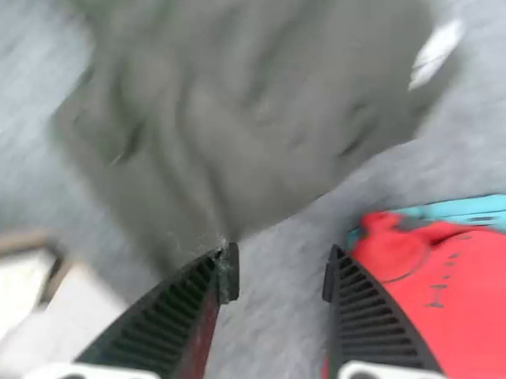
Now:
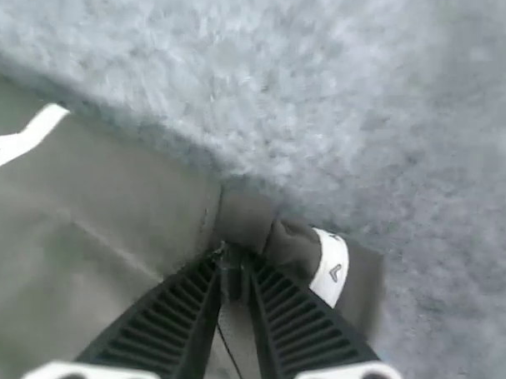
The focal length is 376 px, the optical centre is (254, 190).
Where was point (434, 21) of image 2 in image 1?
out of view
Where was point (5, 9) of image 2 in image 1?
out of view
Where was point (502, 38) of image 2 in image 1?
out of view
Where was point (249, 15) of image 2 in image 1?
out of view
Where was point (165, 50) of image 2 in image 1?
out of view
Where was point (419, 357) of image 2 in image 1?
[430, 133]
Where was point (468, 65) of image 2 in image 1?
out of view
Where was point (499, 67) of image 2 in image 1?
out of view
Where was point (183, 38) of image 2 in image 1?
out of view
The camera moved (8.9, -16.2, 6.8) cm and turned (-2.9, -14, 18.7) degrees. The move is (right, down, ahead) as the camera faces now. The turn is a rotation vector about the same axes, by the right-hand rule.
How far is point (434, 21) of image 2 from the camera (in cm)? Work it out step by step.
Same point in image 1: out of view, so can't triangulate
Depth by eye ≈ 12.1 cm
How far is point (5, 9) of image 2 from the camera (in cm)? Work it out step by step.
Same point in image 1: out of view, so can't triangulate
Depth by eye ≈ 11.1 cm
